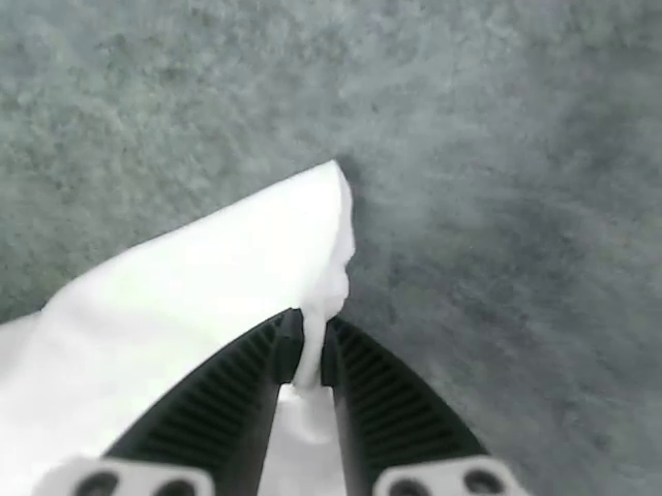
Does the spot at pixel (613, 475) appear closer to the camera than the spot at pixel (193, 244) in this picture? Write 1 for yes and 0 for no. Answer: 0
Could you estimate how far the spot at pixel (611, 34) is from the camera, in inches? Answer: 5.0 inches
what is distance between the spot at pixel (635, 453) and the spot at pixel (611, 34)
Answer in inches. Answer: 5.1 inches
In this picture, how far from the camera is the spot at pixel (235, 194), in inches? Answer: 5.1 inches
